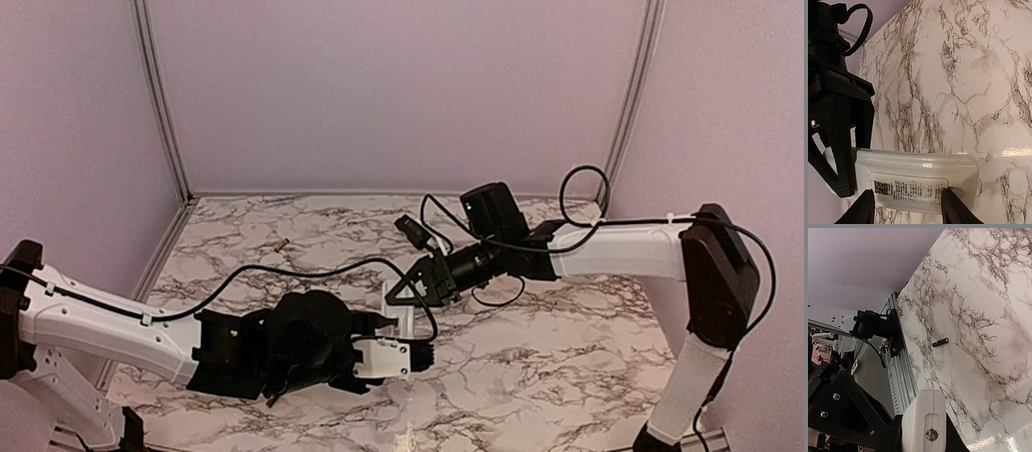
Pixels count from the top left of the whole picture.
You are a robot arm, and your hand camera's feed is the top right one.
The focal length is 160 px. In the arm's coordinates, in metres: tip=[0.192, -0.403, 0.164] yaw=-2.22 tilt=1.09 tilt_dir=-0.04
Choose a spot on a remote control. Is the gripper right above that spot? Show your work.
Remote control: pixel (912, 179)
Going straight down, the gripper lands at: (916, 195)
Gap right in the image ≈ 0.002 m
Gap up in the image ≈ 0.011 m
Image right, in the arm's axes = (cos(yaw), sin(yaw)) = (cos(-2.22), sin(-2.22)) = (-0.605, -0.797)
Image up, in the arm's axes = (-sin(yaw), cos(yaw)) = (0.797, -0.605)
Move = gap right × image right + gap up × image up = 0.002 × (-0.605, -0.797) + 0.011 × (0.797, -0.605) = (0.008, -0.008) m
Goal = tip + move = (0.192, -0.403) + (0.008, -0.008) = (0.200, -0.411) m
Length of the move = √(0.008² + (-0.008)²) = 0.011 m
Lined up (within 0.02 m)? 0.011 < 0.02, so yes
